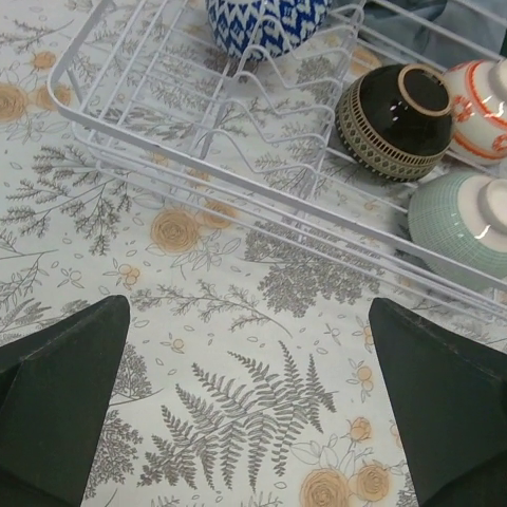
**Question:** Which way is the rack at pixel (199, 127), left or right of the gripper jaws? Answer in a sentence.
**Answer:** Relative to the end effector, the rack at pixel (199, 127) falls on the left.

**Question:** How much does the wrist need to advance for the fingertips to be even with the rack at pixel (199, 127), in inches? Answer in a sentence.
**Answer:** Only counting the approach direction, the rack at pixel (199, 127) is forward of the fingertip plane by 9.8in.

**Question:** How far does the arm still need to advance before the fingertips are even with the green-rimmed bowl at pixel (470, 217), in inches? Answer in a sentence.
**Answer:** Along the tool axis, the green-rimmed bowl at pixel (470, 217) sits beyond the tool tip by 6.2in.

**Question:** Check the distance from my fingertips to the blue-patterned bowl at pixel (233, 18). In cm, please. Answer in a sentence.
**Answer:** The distance from the fingertips to the blue-patterned bowl at pixel (233, 18) is 28.6cm.

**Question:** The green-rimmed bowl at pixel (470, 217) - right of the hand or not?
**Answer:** yes

